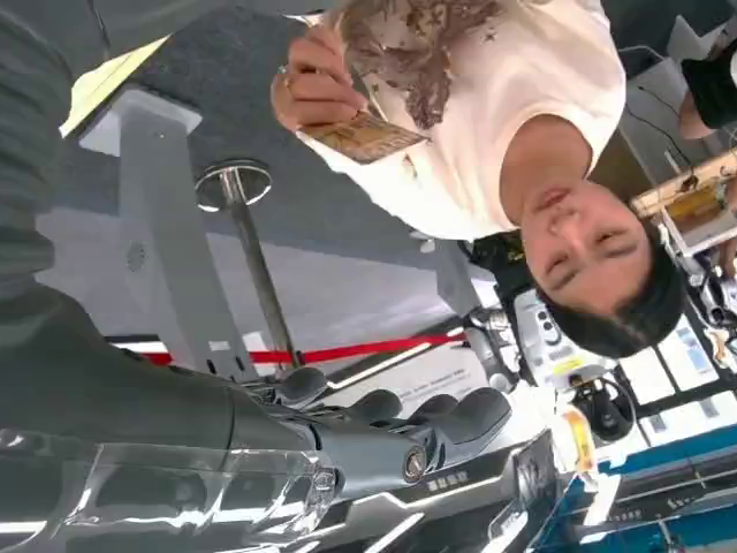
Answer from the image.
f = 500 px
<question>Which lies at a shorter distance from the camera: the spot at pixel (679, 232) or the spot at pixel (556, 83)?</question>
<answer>the spot at pixel (556, 83)</answer>
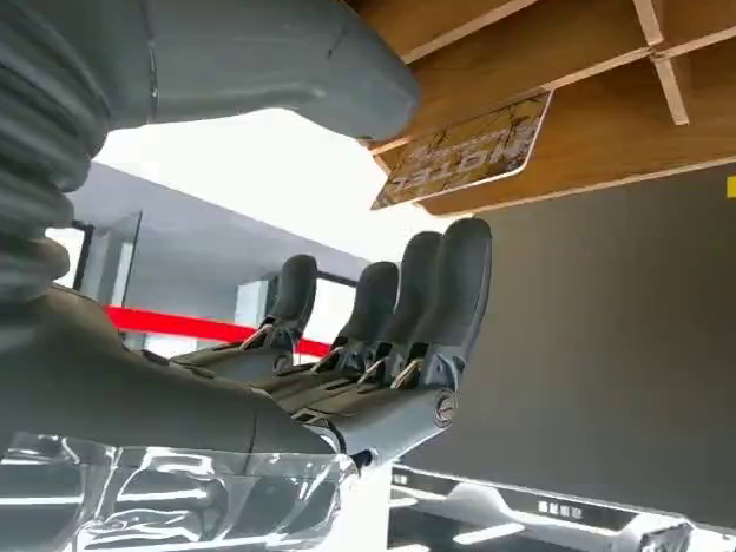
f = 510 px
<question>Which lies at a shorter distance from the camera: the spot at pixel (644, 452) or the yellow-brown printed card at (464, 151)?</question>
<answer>the yellow-brown printed card at (464, 151)</answer>
